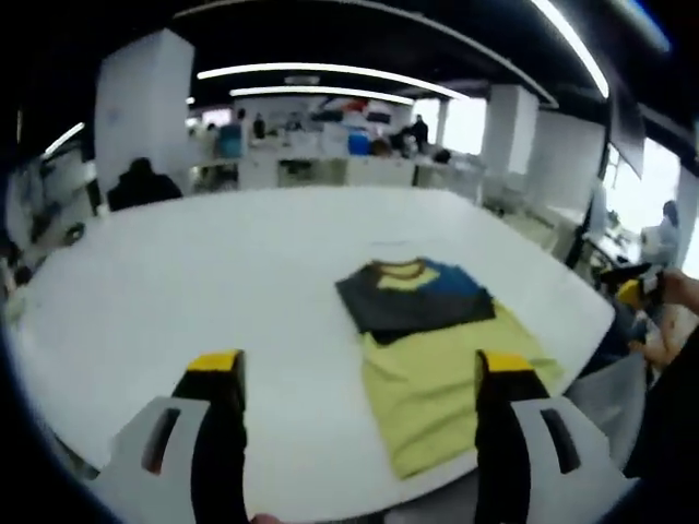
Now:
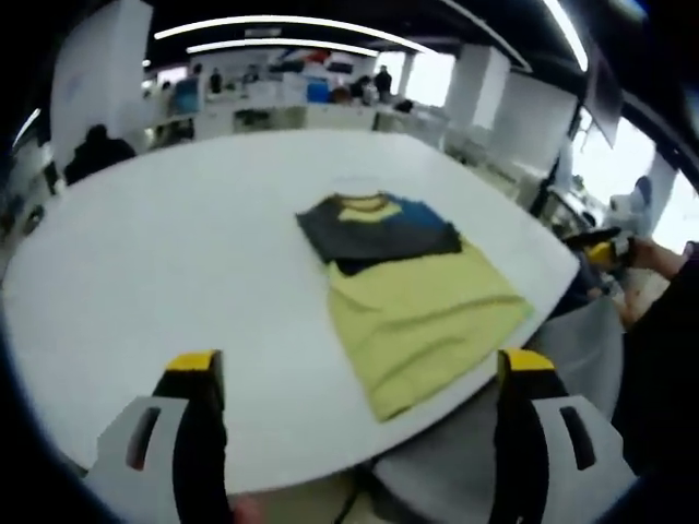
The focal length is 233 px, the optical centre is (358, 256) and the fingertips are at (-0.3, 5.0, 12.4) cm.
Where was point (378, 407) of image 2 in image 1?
[399, 466]
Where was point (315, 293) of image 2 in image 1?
[347, 361]
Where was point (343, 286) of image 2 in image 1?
[376, 357]
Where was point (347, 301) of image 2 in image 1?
[380, 371]
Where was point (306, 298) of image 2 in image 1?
[340, 366]
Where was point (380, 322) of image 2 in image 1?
[410, 391]
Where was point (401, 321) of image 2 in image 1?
[429, 390]
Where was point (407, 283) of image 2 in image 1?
[439, 353]
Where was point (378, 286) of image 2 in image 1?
[410, 356]
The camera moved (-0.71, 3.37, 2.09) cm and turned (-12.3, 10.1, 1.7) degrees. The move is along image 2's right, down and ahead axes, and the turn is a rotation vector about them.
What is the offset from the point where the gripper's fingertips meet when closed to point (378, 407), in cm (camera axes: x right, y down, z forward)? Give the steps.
Same point in image 1: (399, 466)
Lens distortion: too large to triangulate
Depth ~ 21.5 cm
Right of the camera ~ 2.2 cm
Down from the camera ~ 16.5 cm
From the fingertips = (right, down, depth) - fingertips = (2.2, 16.5, 21.5) - (-0.3, 5.0, 12.4) = (2.5, 11.5, 9.1) cm
Would closing now pinch that exact spot? no
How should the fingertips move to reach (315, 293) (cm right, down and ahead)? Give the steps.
Same point in image 1: (347, 361)
Lens distortion: too large to triangulate
Depth ~ 32.2 cm
Right of the camera ~ -6.1 cm
Down from the camera ~ 5.1 cm
From the fingertips = (right, down, depth) - fingertips = (-6.1, 5.1, 32.2) - (-0.3, 5.0, 12.4) = (-5.8, 0.1, 19.8) cm
Would closing now pinch that exact spot? no
